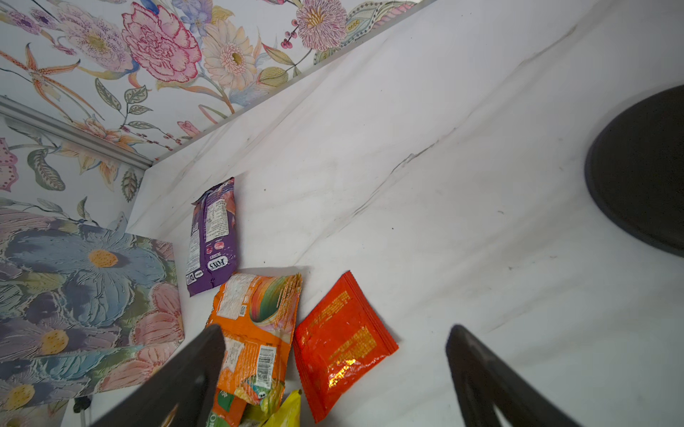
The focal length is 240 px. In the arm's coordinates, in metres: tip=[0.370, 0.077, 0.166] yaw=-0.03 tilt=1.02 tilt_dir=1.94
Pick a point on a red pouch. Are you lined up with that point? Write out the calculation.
Red pouch: pixel (340, 340)
Going straight down, the gripper lands at: (422, 327)
Error right in the image ≈ -0.076 m
Error up in the image ≈ -0.010 m
Image right, in the arm's axes = (cos(yaw), sin(yaw)) = (cos(-0.03), sin(-0.03)) = (1.000, -0.030)
Image up, in the arm's axes = (-sin(yaw), cos(yaw)) = (0.030, 1.000)
Move = error right · image right + error up · image up = -0.076 · (1.000, -0.030) + (-0.010) · (0.030, 1.000) = (-0.076, -0.008) m
New position = tip + move = (0.370, 0.077) + (-0.076, -0.008) = (0.294, 0.069) m
Length of the move = √((-0.076)² + (-0.008)²) = 0.076 m
Lined up (within 0.02 m)? 0.076 ≥ 0.02, so no
